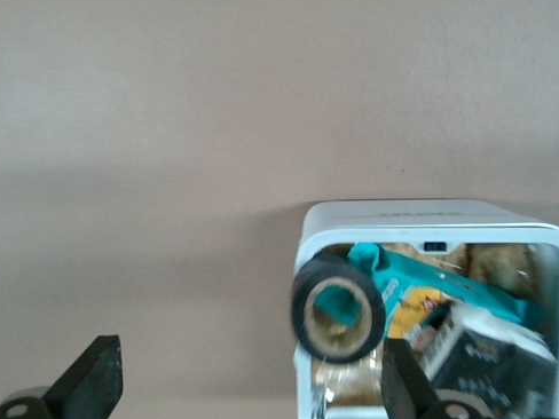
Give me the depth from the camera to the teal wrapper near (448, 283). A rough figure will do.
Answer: Estimated at 24 centimeters.
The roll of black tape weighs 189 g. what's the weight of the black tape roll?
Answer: The black tape roll weighs 189 g.
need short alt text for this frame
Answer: Gripper above a white bin of mixed items
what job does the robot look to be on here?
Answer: Picking items from or packing a bin
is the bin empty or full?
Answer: Full
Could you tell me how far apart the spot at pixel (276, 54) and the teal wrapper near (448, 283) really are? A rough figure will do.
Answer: Approximately 20 centimeters.
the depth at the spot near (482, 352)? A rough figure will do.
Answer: Roughly 22 centimeters from the viewpoint.
